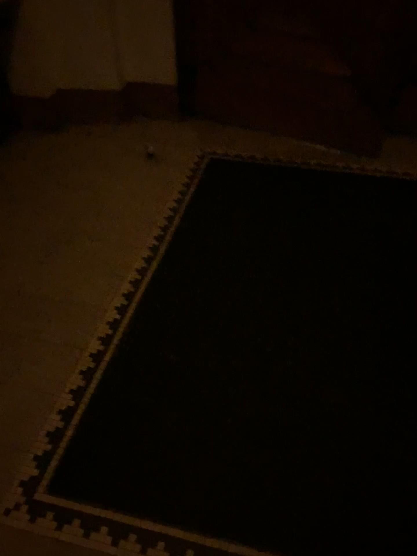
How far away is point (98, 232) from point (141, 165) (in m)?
0.64

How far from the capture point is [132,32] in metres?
2.81

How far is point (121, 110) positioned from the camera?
3.03 meters

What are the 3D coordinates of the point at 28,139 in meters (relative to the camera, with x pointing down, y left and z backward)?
(-0.83, 1.12, -2.87)

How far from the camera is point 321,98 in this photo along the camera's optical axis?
260cm

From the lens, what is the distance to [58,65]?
2824mm

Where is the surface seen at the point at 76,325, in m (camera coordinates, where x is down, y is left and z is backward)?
(0.21, 0.50, -1.76)

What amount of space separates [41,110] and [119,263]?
1.49 metres

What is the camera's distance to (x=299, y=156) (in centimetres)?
269

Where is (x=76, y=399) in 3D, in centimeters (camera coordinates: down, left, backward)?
(42, 44, -152)

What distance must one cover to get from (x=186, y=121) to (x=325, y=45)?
3.28 ft

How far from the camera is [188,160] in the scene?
2668mm

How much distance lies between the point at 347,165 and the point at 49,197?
5.42ft

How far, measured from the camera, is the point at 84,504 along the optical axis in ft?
4.20

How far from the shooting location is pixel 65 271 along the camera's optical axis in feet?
6.50

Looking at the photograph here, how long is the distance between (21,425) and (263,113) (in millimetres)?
2222

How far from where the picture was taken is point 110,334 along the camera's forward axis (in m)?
1.73
